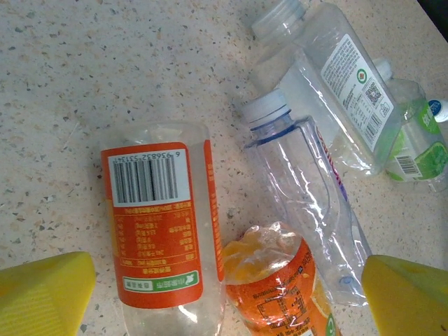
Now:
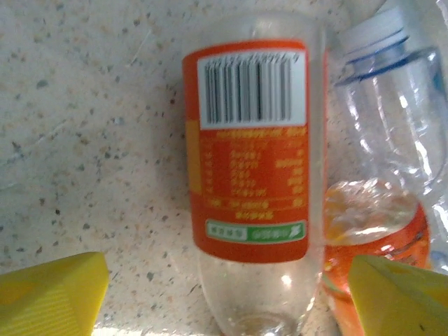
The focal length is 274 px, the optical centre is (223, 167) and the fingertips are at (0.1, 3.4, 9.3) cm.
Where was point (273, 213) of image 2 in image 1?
[171, 267]
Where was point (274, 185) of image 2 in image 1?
[169, 246]
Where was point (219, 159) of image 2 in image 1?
[128, 229]
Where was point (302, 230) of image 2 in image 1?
[195, 277]
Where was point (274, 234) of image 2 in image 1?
[173, 283]
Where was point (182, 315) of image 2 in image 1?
out of view
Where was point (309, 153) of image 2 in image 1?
[195, 219]
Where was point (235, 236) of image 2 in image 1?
[144, 288]
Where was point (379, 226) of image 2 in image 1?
[271, 264]
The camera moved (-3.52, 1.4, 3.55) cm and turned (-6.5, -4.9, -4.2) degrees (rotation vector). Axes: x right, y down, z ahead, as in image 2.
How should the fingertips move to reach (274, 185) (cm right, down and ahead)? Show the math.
In image 1: (169, 246)
Lens distortion: small
With the camera's turn undone = (169, 246) rotated by (6.5, 4.9, 4.2) degrees = (190, 209)
Shift in x = 190 - 274 = -84 px
Pixels from centre = 190 - 223 = -33 px
Depth = (focal length · move right - pixels from centre · move ahead) / shift = (274 · (-3.52) - (-33) · 3.55) / (-84) = (-964.48 - (-117.15)) / (-84) = -847.33 / (-84) = 10.1 cm
Right of the camera = (x - centre x) · depth / focal length = (274 - 223) · 10.1 / 274 = 1.9 cm
Down from the camera = (y - centre y) · depth / focal length = (185 - 167) · 10.1 / 274 = 0.7 cm
From the fingertips = (right, down, depth) - fingertips = (1.9, 0.7, 10.1) - (0.1, 3.4, 9.3) = (1.8, -2.7, 0.8) cm
Between the fingers? no
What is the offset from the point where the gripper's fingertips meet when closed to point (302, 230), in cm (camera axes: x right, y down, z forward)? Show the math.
In image 1: (195, 277)
Lens distortion: small
With the camera's turn undone = (195, 277) rotated by (6.5, 4.9, 4.2) degrees = (213, 240)
Shift in x = 213 - 302 = -89 px
Pixels from centre = 213 - 223 = -10 px
Depth = (focal length · move right - pixels from centre · move ahead) / shift = (274 · (-3.52) - (-10) · 3.55) / (-89) = (-964.48 - (-35.5)) / (-89) = -928.98 / (-89) = 10.4 cm
Right of the camera = (x - centre x) · depth / focal length = (302 - 223) · 10.4 / 274 = 3.0 cm
Down from the camera = (y - centre y) · depth / focal length = (230 - 167) · 10.4 / 274 = 2.4 cm
From the fingertips = (right, down, depth) - fingertips = (3.0, 2.4, 10.4) - (0.1, 3.4, 9.3) = (2.9, -1.0, 1.1) cm
Between the fingers? maybe
